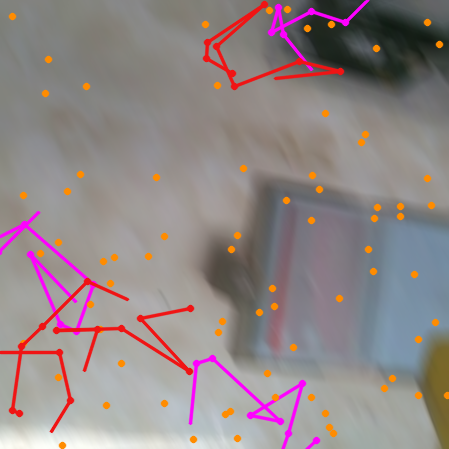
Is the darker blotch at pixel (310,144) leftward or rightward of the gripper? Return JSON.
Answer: {"answer": "right"}
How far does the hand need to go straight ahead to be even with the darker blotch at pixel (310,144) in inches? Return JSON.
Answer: {"answer_in": 7.8}
